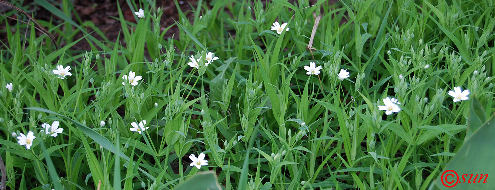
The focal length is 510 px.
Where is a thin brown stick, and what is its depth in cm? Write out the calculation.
Position in the image: (313, 38)
Edge pixels: (313, 5), (321, 91)
Apparent span = sqrt((321 - 313)^2 + (91 - 5)^2) = 86 px
Physical span: about 11.0 cm
Distance = focal length * physical span / apparent span = 510 * 11.0 / 86 = 65.2 cm
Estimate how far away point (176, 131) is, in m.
0.52
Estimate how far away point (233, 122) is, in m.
0.61
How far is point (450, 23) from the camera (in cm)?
63.2
